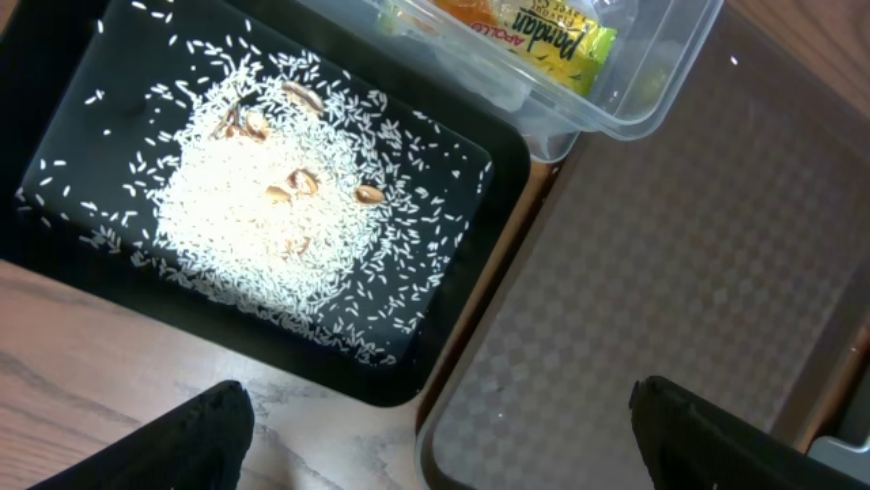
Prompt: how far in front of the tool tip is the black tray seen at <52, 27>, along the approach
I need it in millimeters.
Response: 188 mm in the pointing direction.

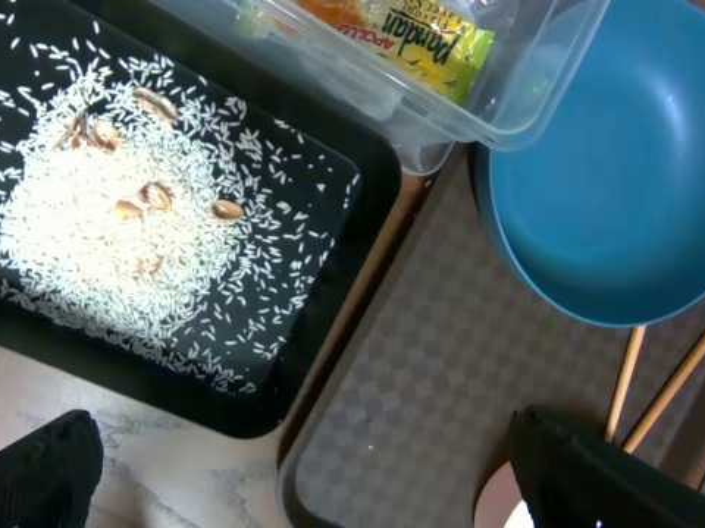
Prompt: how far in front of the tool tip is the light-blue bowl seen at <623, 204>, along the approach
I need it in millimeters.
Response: 255 mm in the pointing direction.

